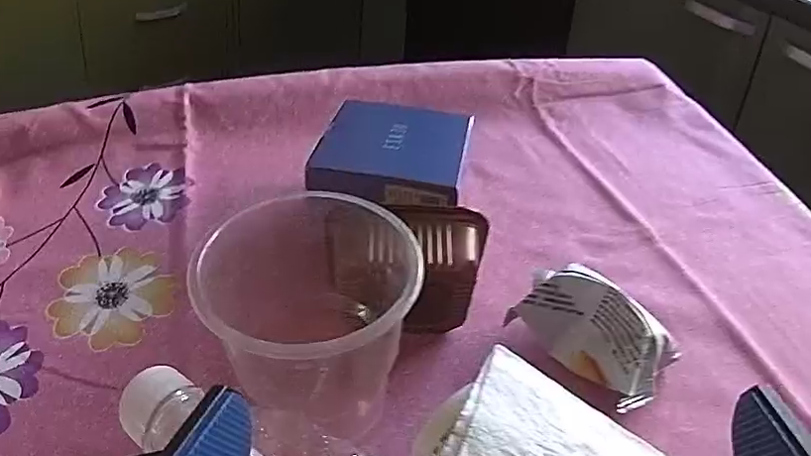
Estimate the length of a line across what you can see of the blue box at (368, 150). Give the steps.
Real size: about 7.5 cm
Opposite edges: (317, 143), (461, 165)
Size in pixels = sqrt((461 - 317)^2 + (165 - 143)^2) = 146 px
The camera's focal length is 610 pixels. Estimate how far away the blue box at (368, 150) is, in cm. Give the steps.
Depth = focal length * real size / size in pixels = 610 * 7.5 / 146 = 31.3 cm
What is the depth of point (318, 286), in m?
0.246
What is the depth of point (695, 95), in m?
0.953
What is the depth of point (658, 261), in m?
0.352
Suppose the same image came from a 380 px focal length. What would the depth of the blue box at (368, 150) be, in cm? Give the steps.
Depth = focal length * real size / size in pixels = 380 * 7.5 / 146 = 19.5 cm
